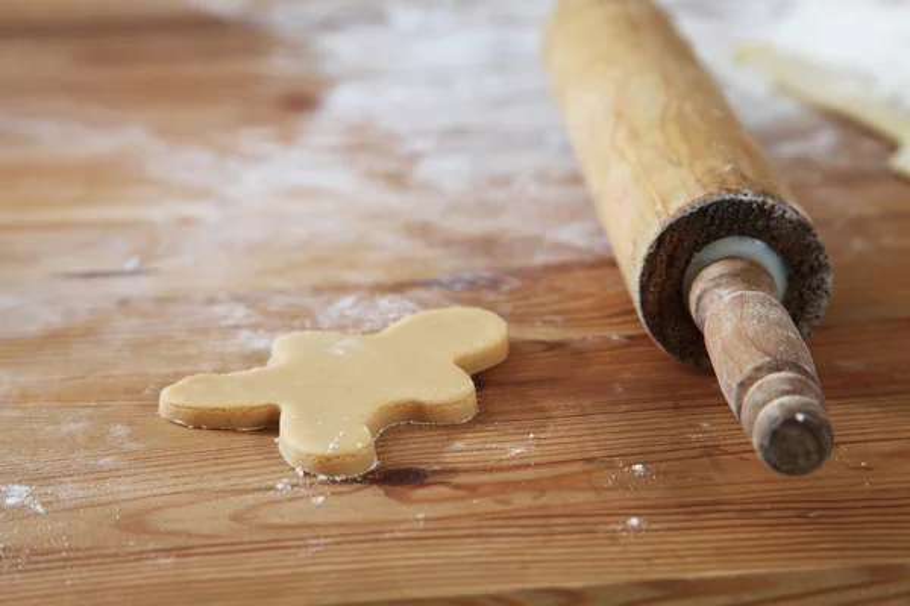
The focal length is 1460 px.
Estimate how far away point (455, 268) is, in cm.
53.7
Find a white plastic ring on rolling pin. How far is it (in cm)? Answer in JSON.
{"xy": [737, 252], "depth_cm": 44.8}
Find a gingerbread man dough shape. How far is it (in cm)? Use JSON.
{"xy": [349, 387], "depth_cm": 44.4}
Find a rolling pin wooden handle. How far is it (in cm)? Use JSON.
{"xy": [762, 365], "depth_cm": 39.3}
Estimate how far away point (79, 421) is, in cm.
45.2
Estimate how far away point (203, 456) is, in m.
0.432
